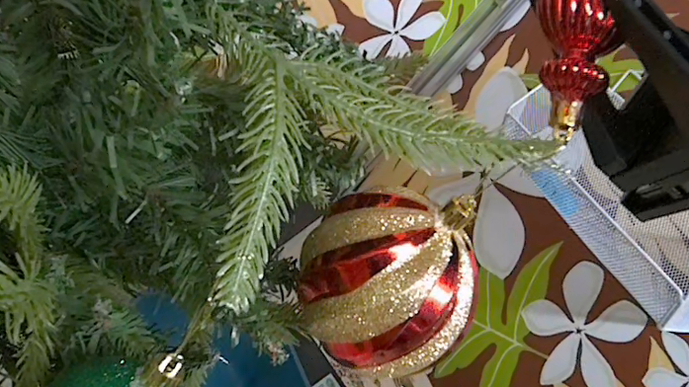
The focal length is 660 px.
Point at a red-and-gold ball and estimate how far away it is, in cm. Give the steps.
Pixel: (385, 286)
Opposite edges: (299, 283), (473, 283)
Apparent size = 473 - 299 = 174 px
True size: about 6.8 cm
Distance from the camera = focal length * true size / apparent size = 660 * 6.8 / 174 = 25.8 cm
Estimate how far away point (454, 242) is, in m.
0.26
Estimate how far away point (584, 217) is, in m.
0.68
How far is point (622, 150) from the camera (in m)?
0.27
